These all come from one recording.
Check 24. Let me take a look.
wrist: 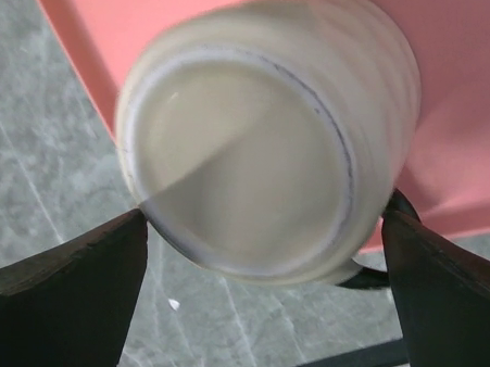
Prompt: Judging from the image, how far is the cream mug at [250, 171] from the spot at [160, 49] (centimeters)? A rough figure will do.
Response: 4 cm

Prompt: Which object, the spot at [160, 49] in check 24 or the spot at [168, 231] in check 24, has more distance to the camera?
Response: the spot at [168, 231] in check 24

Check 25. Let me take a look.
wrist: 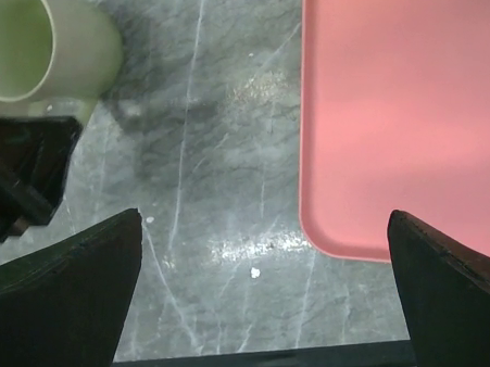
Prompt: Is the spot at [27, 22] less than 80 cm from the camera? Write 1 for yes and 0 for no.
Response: 1

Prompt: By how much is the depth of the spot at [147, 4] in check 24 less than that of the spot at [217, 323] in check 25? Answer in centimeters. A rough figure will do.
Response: 19 cm

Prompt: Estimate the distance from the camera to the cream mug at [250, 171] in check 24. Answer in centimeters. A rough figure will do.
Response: 12 cm

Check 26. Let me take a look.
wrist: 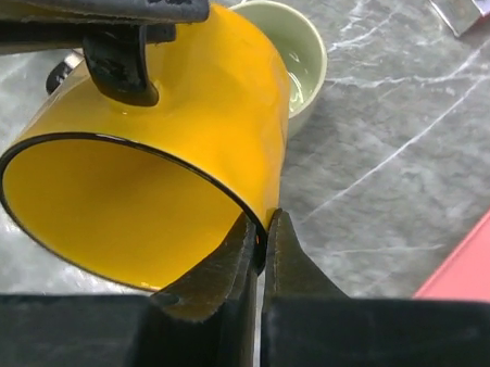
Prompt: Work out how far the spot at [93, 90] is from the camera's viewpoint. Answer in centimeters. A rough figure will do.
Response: 12 cm

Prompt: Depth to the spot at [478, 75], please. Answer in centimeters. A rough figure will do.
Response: 36 cm

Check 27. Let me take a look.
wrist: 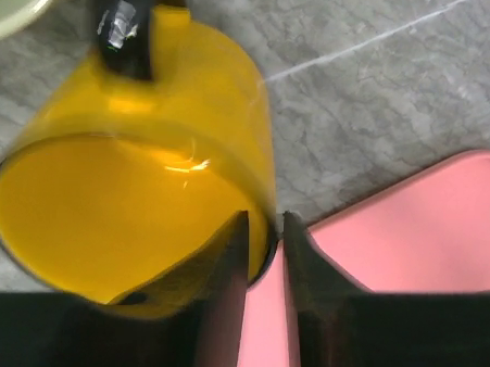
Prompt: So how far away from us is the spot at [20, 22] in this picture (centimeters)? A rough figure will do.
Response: 10 cm

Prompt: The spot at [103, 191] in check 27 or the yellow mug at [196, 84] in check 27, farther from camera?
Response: the spot at [103, 191] in check 27

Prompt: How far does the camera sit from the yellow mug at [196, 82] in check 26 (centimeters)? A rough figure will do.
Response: 13 cm

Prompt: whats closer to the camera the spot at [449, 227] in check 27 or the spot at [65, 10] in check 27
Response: the spot at [65, 10] in check 27

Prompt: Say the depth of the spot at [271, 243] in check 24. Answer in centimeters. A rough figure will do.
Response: 12 cm

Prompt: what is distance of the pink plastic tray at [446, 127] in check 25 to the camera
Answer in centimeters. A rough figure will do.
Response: 30 cm

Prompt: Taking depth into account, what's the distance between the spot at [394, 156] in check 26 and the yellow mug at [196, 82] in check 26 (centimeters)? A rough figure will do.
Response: 26 cm

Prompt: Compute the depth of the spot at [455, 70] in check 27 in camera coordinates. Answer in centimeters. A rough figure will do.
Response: 21 cm

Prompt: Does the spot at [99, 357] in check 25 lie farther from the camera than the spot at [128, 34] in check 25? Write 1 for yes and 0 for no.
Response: 0

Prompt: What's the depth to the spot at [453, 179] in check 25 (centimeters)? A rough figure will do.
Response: 30 cm

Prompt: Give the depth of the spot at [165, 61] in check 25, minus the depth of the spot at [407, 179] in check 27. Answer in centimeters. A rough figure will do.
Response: 13 cm

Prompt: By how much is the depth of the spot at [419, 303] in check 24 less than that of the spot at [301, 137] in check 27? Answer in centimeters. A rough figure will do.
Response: 12 cm

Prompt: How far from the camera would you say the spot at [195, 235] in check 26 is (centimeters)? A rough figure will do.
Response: 19 cm

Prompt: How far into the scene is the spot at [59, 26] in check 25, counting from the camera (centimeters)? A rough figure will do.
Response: 29 cm

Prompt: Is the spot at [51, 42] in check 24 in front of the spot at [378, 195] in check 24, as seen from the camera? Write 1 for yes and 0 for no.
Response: 0

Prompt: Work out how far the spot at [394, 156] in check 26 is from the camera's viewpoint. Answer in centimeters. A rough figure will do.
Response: 35 cm

